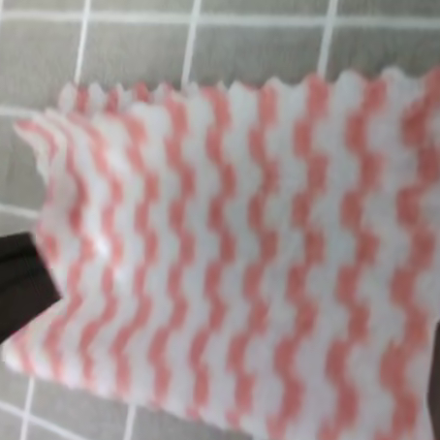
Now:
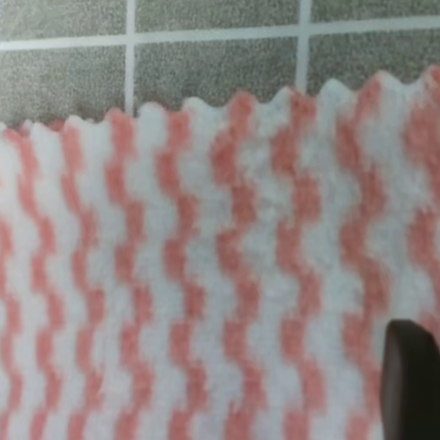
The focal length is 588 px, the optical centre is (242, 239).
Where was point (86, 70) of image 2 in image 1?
[283, 45]
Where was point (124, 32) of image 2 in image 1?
[325, 14]
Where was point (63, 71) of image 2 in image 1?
[260, 44]
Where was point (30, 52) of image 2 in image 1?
[230, 26]
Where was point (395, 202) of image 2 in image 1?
out of view
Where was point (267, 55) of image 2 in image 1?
out of view
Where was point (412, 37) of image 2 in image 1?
out of view
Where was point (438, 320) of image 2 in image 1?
out of view
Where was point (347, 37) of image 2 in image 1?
out of view
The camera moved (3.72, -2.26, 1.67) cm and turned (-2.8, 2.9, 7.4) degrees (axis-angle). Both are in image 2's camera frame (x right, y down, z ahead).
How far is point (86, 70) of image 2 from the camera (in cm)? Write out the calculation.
Same point in image 1: (283, 45)
Lens distortion: small
Corrected for the turn = (283, 45) rotated by (2.8, -2.9, -7.4) degrees = (226, 11)
Parallax in x = 226 - 86 = 140 px
Pixels from centre = 226 - 242 = -16 px
Depth = (focal length × move right - pixels from centre × move ahead) / parallax = (588 × 3.72 - (-16) × 1.67) / 140 = (2187.36 - (-26.72)) / 140 = 2214.08 / 140 = 15.8 cm
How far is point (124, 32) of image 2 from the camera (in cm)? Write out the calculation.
Same point in image 1: (325, 14)
Lens distortion: small
Corrected for the turn = (325, 14) rotated by (2.8, -2.9, -7.4) degrees = (264, -26)
Parallax in x = 264 - 124 = 140 px
Pixels from centre = 264 - 242 = 22 px
Depth = (focal length × move right - pixels from centre × move ahead) / parallax = (588 × 3.72 - 22 × 1.67) / 140 = (2187.36 - 36.74) / 140 = 2150.62 / 140 = 15.4 cm
